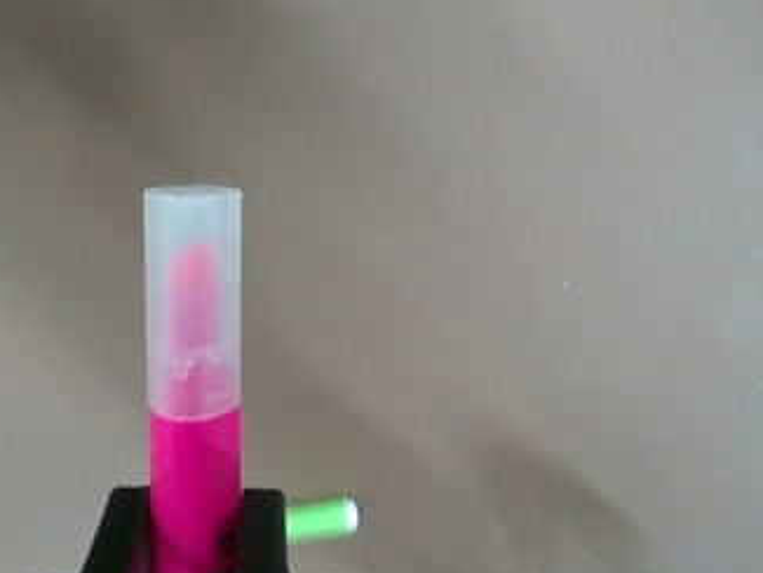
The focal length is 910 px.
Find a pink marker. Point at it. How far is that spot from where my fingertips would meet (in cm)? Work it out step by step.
Where the fingertips would meet: pixel (194, 542), depth: about 16.4 cm
Pink marker: pixel (188, 221), depth: about 14.3 cm
Forward = object depth - fingertip depth = 14.3 - 16.4 = -2.1 cm
Right of the fingertips: about 0.1 cm
Down from the fingertips: about -5.9 cm
Total distance = sqrt(forward^2 + right^2 + down^2) = sqrt((-2.1)^2 + 0.1^2 + (-5.9)^2) = 6.3 cm
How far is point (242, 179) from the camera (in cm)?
39.3
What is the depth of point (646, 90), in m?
0.37
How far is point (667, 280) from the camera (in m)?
0.42
